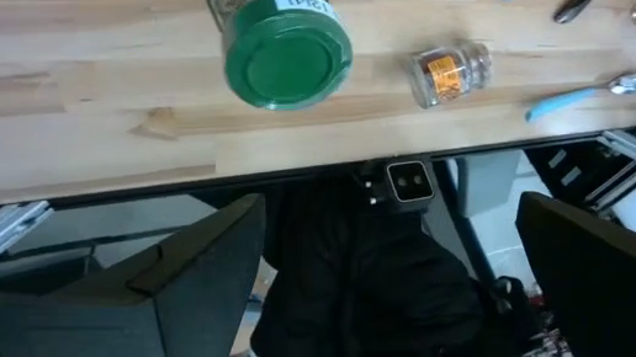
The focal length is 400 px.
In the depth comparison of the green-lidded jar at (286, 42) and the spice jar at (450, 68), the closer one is the green-lidded jar.
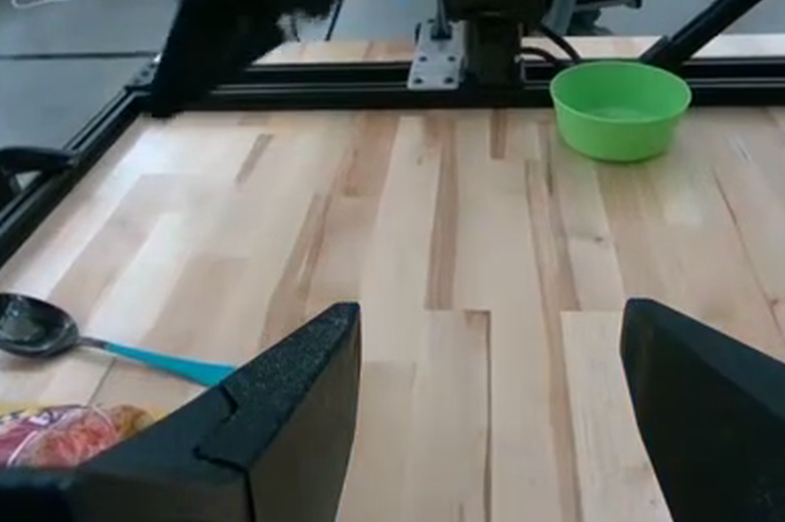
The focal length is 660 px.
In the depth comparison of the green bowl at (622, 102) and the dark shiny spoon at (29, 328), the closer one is the dark shiny spoon.
